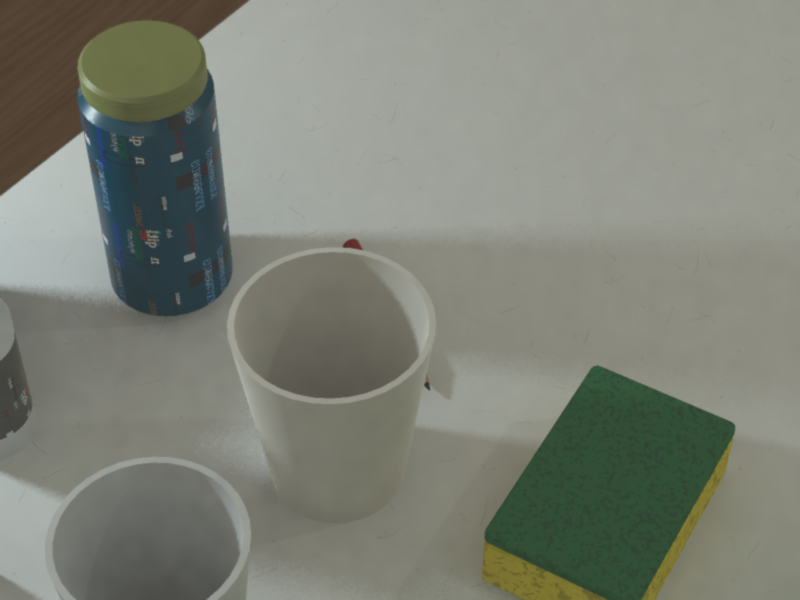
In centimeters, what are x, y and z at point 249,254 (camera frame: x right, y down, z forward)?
(-8.1, -2.4, 92.2)

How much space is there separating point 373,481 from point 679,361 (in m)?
0.186

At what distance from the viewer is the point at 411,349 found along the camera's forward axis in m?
0.784

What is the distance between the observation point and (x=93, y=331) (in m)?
0.885

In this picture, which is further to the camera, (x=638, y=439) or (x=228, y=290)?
(x=228, y=290)

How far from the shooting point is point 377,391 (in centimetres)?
72.2

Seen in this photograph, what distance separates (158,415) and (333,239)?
0.483ft

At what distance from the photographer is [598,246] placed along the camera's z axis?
927 millimetres

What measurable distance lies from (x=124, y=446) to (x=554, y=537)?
8.65 inches

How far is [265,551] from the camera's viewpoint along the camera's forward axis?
79.5cm

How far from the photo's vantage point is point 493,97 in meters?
1.008

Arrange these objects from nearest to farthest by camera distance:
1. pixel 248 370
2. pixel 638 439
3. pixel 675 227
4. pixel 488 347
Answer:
pixel 248 370 → pixel 638 439 → pixel 488 347 → pixel 675 227

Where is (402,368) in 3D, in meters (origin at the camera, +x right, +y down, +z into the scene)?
(0.001, 0.032, 0.799)

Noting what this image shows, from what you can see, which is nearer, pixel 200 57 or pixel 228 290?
pixel 200 57

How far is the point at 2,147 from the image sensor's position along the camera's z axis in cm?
228.9

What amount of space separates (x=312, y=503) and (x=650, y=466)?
156 mm

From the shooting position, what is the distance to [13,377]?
2.628ft
